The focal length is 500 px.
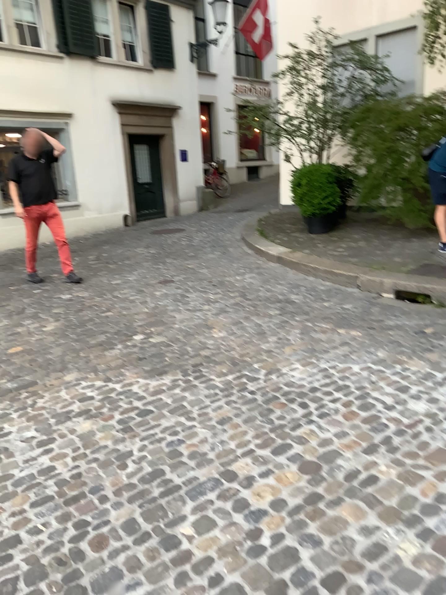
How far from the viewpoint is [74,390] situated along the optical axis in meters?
3.28

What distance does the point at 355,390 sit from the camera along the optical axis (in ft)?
9.82

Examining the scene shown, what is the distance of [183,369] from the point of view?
348cm

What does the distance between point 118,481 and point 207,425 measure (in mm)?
600

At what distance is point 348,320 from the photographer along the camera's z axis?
422 cm

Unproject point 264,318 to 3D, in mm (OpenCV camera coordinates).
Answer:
(364, 202, 4410)

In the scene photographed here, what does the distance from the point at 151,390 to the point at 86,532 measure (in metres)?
1.23

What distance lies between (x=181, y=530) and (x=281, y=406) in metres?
1.06

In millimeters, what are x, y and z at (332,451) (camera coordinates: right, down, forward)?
(531, 761, 2432)

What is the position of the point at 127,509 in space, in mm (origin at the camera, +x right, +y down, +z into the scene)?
(-417, 925, 2150)

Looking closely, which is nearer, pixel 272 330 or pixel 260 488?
pixel 260 488

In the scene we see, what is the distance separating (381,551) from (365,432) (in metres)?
0.78

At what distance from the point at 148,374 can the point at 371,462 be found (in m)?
1.67

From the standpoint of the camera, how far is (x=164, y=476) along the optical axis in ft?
7.70

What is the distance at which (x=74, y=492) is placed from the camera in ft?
7.48

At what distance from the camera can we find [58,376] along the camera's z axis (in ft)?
11.5

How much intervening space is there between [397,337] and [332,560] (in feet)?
7.43

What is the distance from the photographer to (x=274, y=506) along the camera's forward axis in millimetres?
2092

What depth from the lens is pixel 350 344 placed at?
12.2 feet
